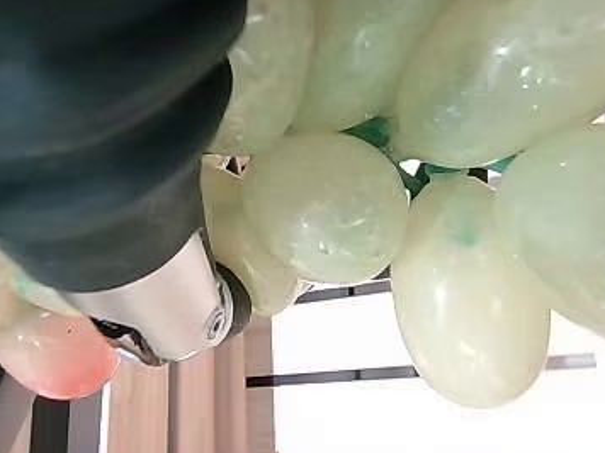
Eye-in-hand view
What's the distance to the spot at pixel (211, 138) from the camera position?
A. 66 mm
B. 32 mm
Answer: A
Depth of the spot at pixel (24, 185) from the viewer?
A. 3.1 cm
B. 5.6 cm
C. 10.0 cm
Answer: B
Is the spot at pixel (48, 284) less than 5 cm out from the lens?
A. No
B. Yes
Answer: A
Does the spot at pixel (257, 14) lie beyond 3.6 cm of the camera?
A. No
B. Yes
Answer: B
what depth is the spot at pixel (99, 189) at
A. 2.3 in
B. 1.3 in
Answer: A
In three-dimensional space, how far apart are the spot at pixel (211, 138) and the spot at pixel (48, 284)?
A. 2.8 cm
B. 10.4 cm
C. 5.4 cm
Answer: A
